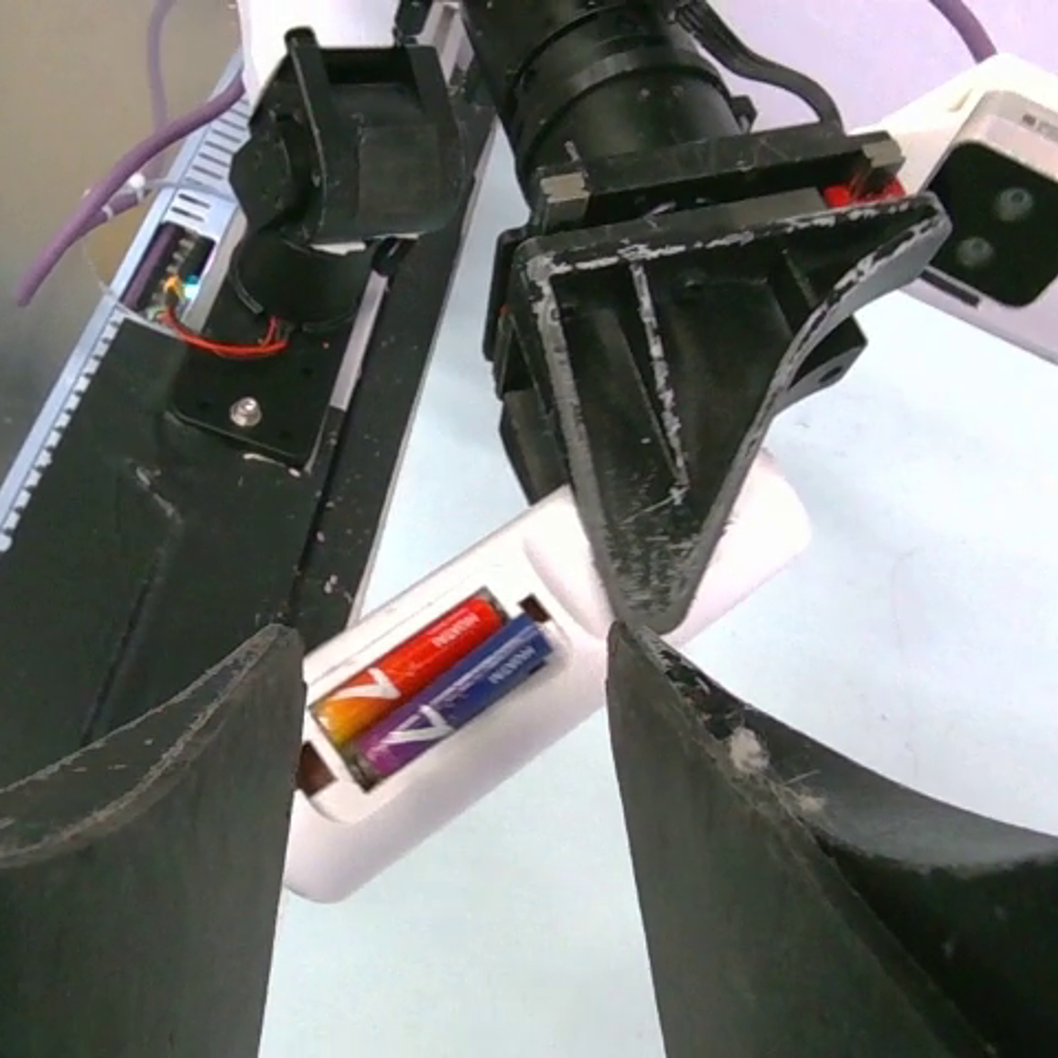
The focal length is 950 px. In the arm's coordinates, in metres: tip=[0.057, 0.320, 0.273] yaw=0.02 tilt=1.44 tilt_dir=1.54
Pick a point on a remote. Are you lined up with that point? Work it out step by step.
Remote: at (468, 770)
Where the gripper would land if lowered straight down: (363, 743)
Offset right in the picture ≈ 0.023 m
Offset up in the picture ≈ -0.002 m
Picture right, in the arm's axes = (cos(yaw), sin(yaw)) = (cos(0.02), sin(0.02)) = (1.000, 0.020)
Picture up, in the arm's axes = (-sin(yaw), cos(yaw)) = (-0.020, 1.000)
Move = offset right × picture right + offset up × picture up = 0.023 × (1.000, 0.020) + (-0.002) × (-0.020, 1.000) = (0.023, -0.002) m
Goal = tip + move = (0.057, 0.320) + (0.023, -0.002) = (0.080, 0.318) m
Distance to move = √(0.023² + (-0.002)²) = 0.023 m
Lined up (within 0.02 m)? 0.023 ≥ 0.02, so no
